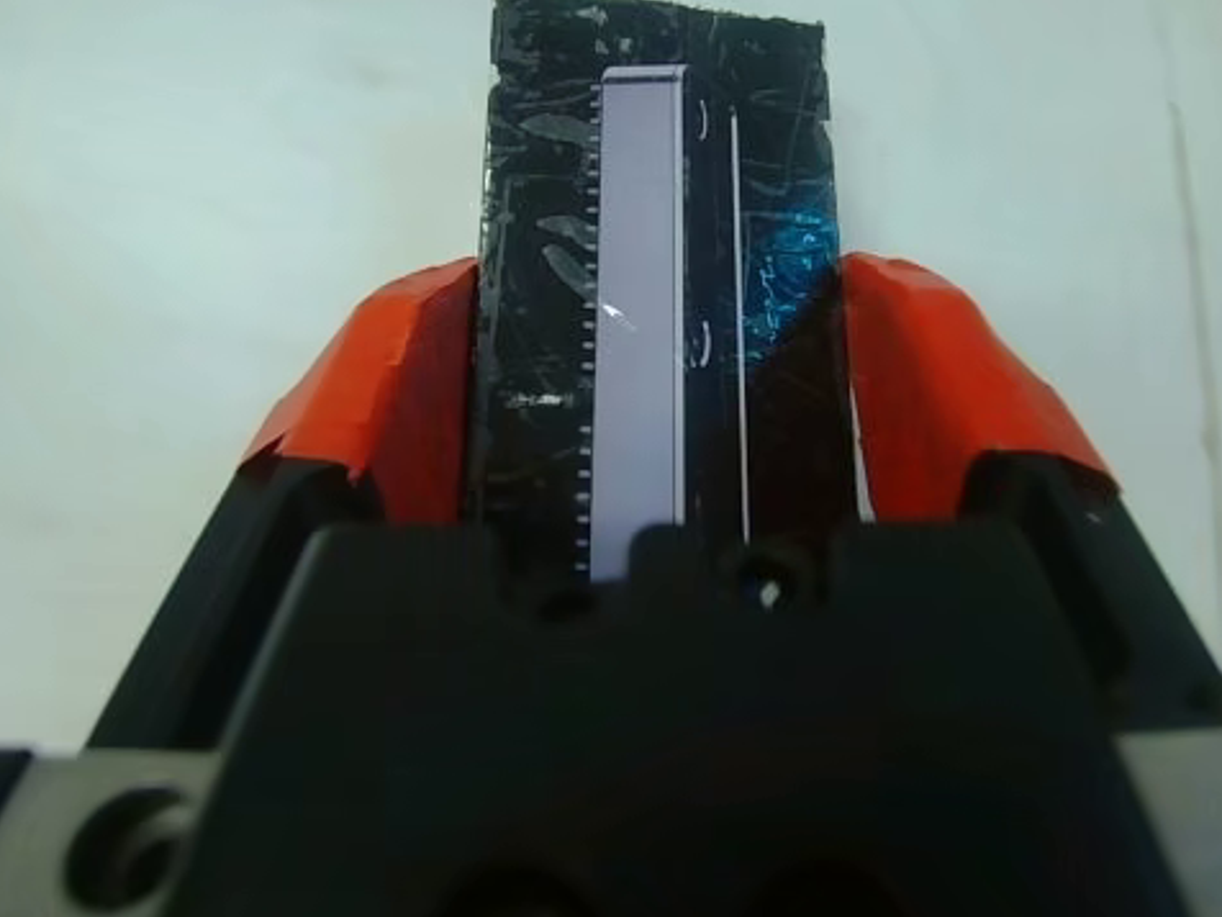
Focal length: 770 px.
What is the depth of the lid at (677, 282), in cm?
11.6
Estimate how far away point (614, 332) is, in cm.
11.2
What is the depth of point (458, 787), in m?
0.045
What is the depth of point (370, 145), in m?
0.145
